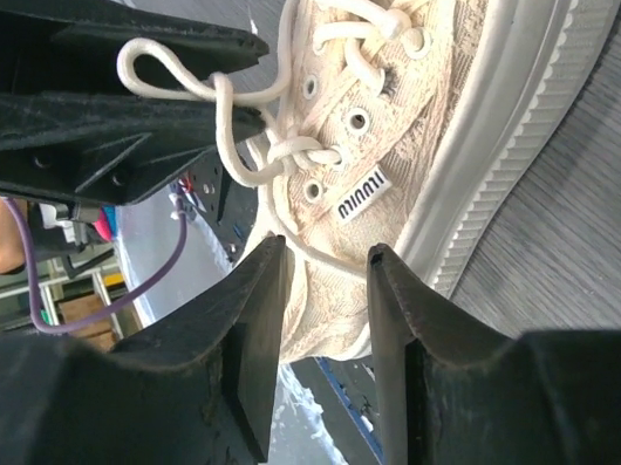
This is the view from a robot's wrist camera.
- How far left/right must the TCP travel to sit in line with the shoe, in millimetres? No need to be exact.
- Right by 34 millimetres.
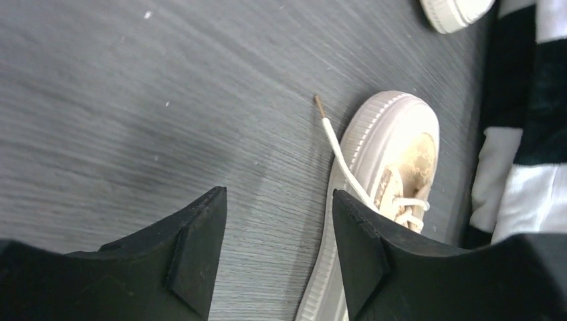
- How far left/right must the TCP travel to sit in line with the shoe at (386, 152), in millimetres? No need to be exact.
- Right by 78 millimetres.
